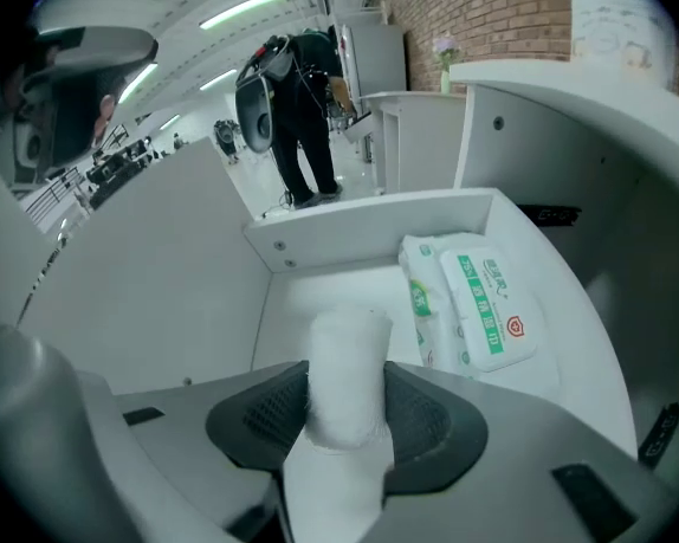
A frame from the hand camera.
### Would you say the spot at pixel 276,251 or the pack near 477,305 is farther from the camera?
the spot at pixel 276,251

### Where along the depth axis is the small white roll near 348,367, counting from the camera (inches)?
approx. 3.7 inches

### Would the spot at pixel 445,241 be more than 10 inches from the camera in this shot?
no

### What's the distance to the spot at pixel 467,353 from the camera position (inches)?
approx. 4.4 inches

### Which one is more in the foreground, the spot at pixel 376,116 or the spot at pixel 480,220?
the spot at pixel 480,220

### Estimate the true distance between the pack near 477,305 and the small white roll near 348,367. Answer in inches.
approx. 4.6 inches

### what is distance between the spot at pixel 469,337 and the spot at pixel 395,118
Answer in inches.
approx. 39.6 inches

### Between the spot at pixel 395,118 and the spot at pixel 469,337, which is further from where the shot was taken?
the spot at pixel 395,118

